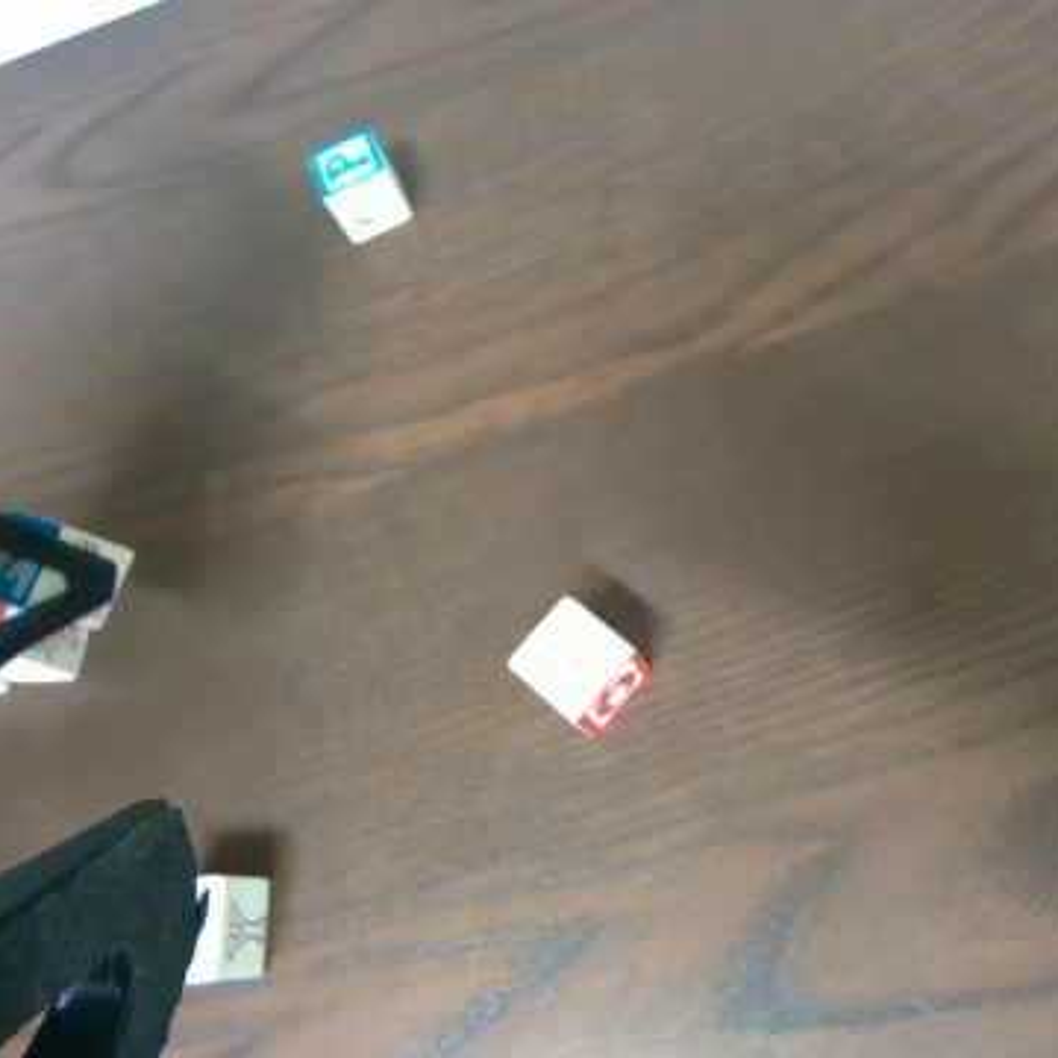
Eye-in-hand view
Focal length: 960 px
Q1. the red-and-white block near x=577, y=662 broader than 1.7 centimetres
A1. yep

